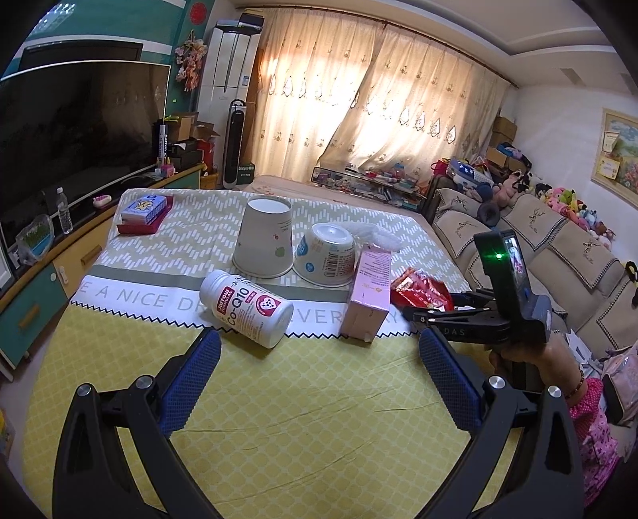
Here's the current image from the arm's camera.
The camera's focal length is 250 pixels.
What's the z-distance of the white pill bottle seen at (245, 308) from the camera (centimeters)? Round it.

Estimated at 20 cm.

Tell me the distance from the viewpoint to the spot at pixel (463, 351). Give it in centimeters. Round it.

Looks like 25 cm.

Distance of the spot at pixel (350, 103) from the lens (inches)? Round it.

It's roughly 91 in from the lens.

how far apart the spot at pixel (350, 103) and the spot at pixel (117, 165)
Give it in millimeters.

I'd say 2365 mm.

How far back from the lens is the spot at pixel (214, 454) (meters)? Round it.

Maybe 0.12 m.

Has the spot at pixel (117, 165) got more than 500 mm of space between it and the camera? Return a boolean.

True

